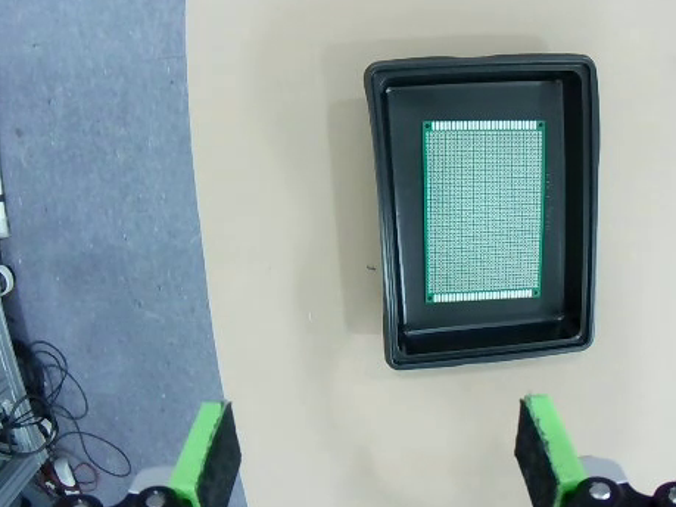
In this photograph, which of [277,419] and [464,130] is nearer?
[464,130]

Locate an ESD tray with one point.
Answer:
(380, 226)

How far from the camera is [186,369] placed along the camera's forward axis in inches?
54.29

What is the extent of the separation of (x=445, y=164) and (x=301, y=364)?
0.559 ft

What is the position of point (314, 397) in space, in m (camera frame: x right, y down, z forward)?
(-0.018, 0.104, 0.377)

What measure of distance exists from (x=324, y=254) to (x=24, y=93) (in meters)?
1.26

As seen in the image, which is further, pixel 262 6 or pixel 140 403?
pixel 140 403

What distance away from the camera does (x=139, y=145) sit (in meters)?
1.22

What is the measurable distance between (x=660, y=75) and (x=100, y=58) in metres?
1.24

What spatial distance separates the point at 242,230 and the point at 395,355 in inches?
5.04

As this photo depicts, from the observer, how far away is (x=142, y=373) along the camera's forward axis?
4.579ft

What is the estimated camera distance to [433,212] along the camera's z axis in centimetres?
33.3

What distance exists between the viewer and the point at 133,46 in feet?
3.78

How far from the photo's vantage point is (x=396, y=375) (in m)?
0.37

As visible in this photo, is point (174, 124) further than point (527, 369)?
Yes

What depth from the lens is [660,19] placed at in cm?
28.9

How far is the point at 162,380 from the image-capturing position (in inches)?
54.99

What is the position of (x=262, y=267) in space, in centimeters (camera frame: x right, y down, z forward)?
(-5.0, 0.9, 35.2)
